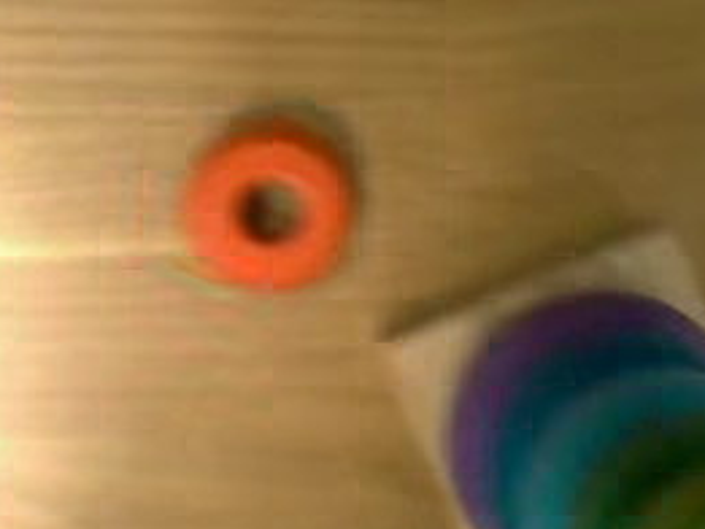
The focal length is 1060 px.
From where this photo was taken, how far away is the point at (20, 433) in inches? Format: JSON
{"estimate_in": 11.3}
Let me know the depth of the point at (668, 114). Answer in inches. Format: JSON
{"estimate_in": 11.5}
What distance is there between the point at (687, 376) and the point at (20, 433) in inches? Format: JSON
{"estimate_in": 6.8}
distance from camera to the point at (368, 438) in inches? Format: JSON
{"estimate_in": 11.9}
